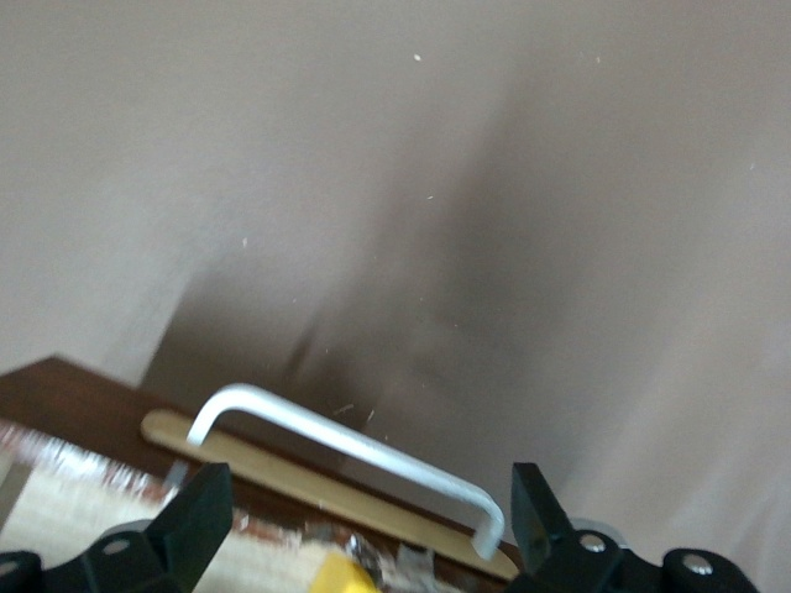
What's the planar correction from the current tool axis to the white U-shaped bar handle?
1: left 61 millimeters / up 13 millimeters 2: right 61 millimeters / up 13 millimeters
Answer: 1: left 61 millimeters / up 13 millimeters
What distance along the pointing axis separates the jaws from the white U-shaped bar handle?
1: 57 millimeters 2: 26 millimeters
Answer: 1: 57 millimeters
